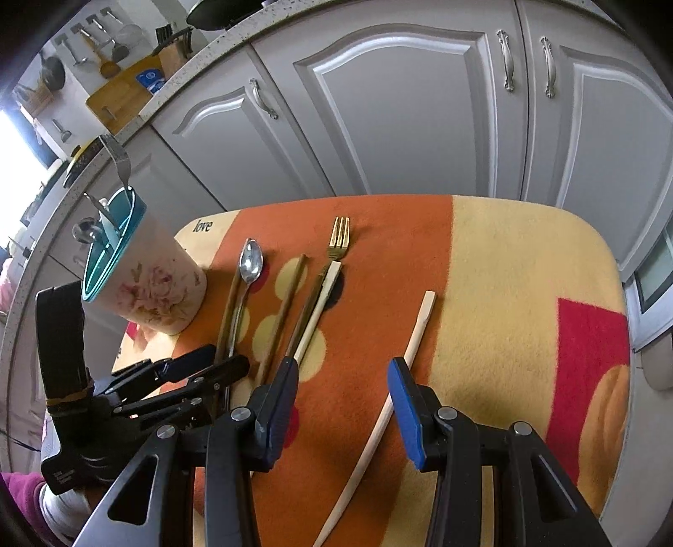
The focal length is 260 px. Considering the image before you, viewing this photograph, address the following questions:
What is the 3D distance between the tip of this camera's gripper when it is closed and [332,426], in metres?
0.05

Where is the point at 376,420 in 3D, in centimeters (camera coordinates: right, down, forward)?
(2.3, 7.4, 14.4)

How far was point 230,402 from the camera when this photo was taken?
18.7cm

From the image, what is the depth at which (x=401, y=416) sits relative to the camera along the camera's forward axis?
0.09 m

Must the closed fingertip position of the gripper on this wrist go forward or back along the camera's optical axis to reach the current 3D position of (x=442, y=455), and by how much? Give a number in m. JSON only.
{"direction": "back", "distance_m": 0.067}

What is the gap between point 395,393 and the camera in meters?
0.10

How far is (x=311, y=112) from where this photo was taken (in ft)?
1.36

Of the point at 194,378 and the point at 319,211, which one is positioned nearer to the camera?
the point at 194,378

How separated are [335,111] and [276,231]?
0.32 meters

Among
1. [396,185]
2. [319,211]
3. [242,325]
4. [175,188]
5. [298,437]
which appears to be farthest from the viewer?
[175,188]

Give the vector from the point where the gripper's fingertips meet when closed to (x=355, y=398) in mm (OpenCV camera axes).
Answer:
(9, 27, 27)

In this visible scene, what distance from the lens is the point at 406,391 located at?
91 millimetres

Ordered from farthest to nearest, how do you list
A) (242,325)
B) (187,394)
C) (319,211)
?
1. (319,211)
2. (242,325)
3. (187,394)

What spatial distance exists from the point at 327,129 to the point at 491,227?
0.42m

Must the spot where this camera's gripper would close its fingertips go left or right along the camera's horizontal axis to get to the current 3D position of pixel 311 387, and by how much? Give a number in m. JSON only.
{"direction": "left", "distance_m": 0.020}

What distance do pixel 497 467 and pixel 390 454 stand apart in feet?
0.28

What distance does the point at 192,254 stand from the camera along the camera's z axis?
321mm

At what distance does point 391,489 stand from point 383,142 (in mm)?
528

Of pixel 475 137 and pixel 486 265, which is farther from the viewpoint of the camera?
pixel 475 137

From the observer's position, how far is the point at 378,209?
226 mm

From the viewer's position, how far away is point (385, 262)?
0.20 m

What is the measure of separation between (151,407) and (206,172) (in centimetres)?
77.6

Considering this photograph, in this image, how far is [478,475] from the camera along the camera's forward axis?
0.156 feet

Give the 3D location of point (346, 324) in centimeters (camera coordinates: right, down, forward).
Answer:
(0.6, 1.9, 18.4)

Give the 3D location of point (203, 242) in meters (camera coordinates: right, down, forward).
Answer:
(-0.189, -0.078, 0.323)

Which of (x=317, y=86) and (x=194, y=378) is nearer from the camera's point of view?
(x=194, y=378)

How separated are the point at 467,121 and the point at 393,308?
1.283ft
